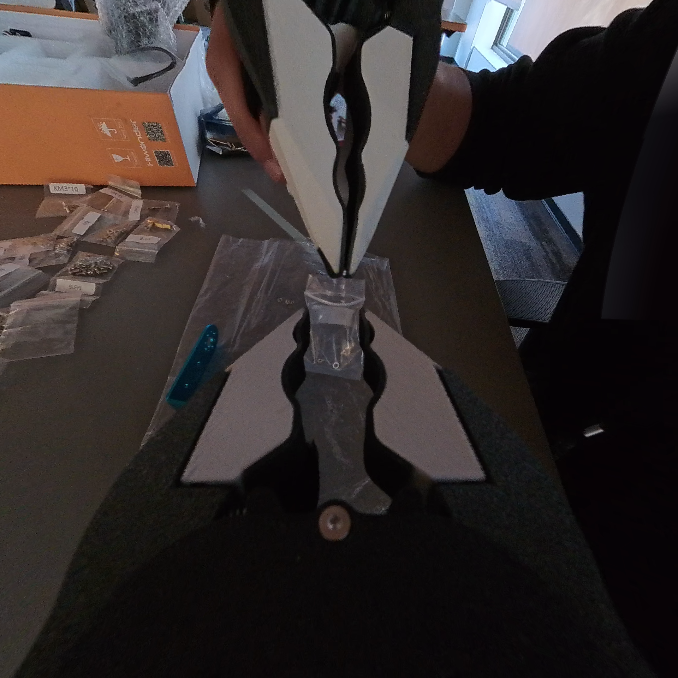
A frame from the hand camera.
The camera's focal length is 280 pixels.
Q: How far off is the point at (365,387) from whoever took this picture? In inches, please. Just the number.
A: 8.3
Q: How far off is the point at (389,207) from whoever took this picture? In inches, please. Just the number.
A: 14.2
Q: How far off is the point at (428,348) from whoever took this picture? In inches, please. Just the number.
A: 9.4
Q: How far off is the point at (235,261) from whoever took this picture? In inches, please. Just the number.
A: 10.7
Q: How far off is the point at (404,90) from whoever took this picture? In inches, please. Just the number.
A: 4.9
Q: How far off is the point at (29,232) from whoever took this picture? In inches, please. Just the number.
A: 10.4
